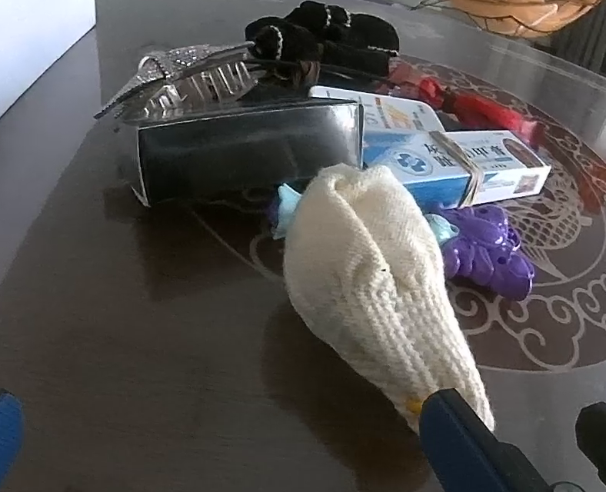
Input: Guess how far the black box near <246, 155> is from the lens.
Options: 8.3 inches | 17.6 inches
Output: 8.3 inches
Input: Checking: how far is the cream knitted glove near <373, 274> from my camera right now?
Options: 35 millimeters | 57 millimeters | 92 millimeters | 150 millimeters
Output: 150 millimeters
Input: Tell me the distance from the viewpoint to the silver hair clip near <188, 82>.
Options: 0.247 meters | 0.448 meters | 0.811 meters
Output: 0.247 meters
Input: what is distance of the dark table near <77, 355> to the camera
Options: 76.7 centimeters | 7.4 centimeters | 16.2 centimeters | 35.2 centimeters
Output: 16.2 centimeters
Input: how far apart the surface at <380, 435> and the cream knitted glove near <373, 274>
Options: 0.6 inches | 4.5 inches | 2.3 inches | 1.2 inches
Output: 2.3 inches
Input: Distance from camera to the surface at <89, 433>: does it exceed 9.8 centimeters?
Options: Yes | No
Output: Yes
